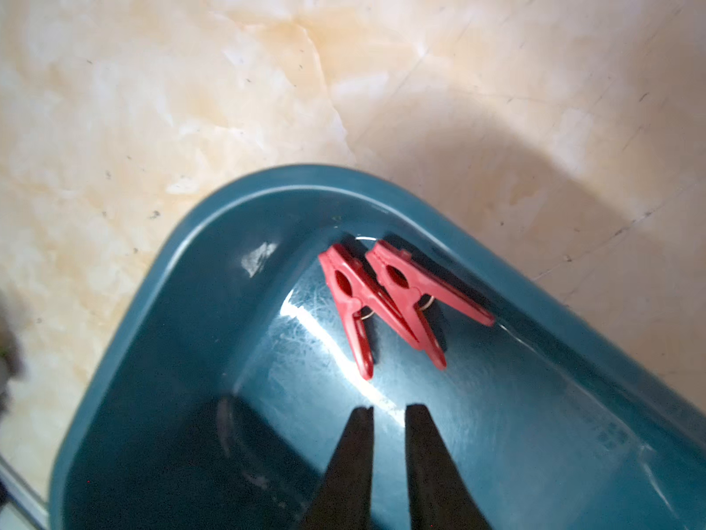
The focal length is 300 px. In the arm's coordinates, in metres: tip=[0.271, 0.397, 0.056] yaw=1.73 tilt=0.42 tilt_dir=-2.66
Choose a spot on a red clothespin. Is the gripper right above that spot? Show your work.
Red clothespin: pixel (407, 280)
Going straight down, the gripper lands at: (398, 373)
Gap right in the picture ≈ 0.005 m
Gap up in the picture ≈ 0.042 m
Picture right, in the arm's axes = (cos(yaw), sin(yaw)) = (cos(1.73), sin(1.73)) = (-0.159, 0.987)
Picture up, in the arm's axes = (-sin(yaw), cos(yaw)) = (-0.987, -0.159)
Move = gap right · picture right + gap up · picture up = 0.005 · (-0.159, 0.987) + 0.042 · (-0.987, -0.159) = (-0.042, -0.002) m
Goal = tip + move = (0.271, 0.397) + (-0.042, -0.002) = (0.229, 0.395) m
Distance to move = √((-0.042)² + (-0.002)²) = 0.042 m
Lined up (within 0.02 m)? 0.042 ≥ 0.02, so no
